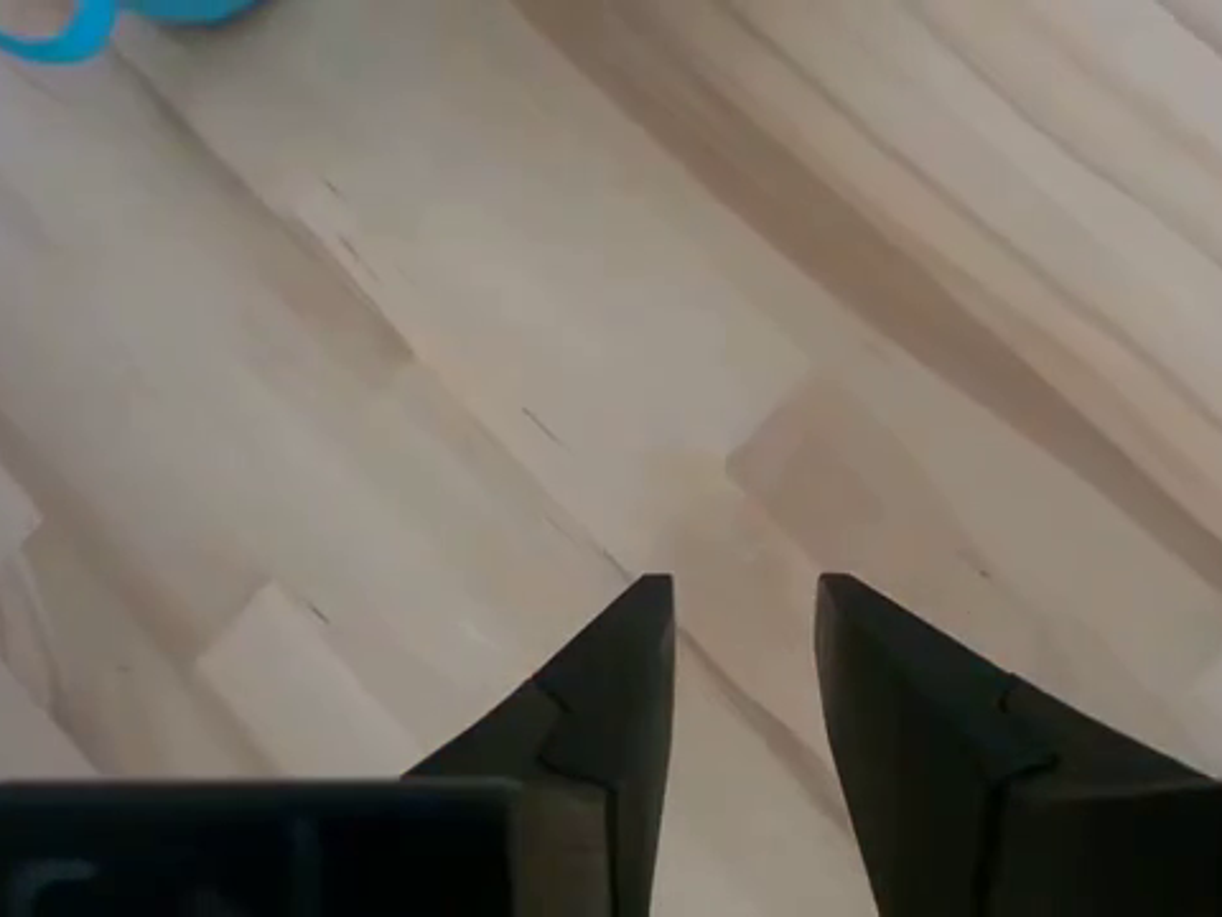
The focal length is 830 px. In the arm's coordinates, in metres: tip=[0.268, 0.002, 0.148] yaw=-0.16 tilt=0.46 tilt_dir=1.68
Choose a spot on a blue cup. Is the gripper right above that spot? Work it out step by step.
Blue cup: at (77, 47)
Where the gripper would land: (776, 558)
Offset right in the image: about -0.263 m
Offset up in the image: about 0.194 m
Image right, in the arm's axes = (cos(yaw), sin(yaw)) = (cos(-0.16), sin(-0.16)) = (0.987, -0.159)
Image up, in the arm's axes = (-sin(yaw), cos(yaw)) = (0.159, 0.987)
Move = offset right * image right + offset up * image up = -0.263 * (0.987, -0.159) + 0.194 * (0.159, 0.987) = (-0.229, 0.233) m
Goal = tip + move = (0.268, 0.002) + (-0.229, 0.233) = (0.039, 0.235) m
Length of the move = sqrt((-0.229)^2 + 0.233^2) = 0.327 m
Lined up (within 0.02 m)? 0.327 >= 0.02, so no
